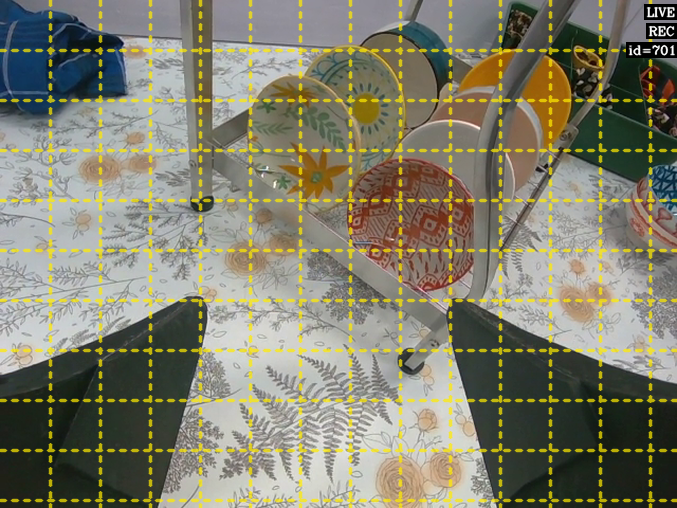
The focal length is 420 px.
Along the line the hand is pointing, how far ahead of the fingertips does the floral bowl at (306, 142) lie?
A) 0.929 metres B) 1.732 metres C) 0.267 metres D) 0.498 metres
C) 0.267 metres
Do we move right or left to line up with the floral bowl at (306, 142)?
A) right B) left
B) left
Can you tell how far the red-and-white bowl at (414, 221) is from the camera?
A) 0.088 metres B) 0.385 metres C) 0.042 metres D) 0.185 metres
B) 0.385 metres
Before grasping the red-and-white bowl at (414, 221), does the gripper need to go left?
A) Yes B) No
B) No
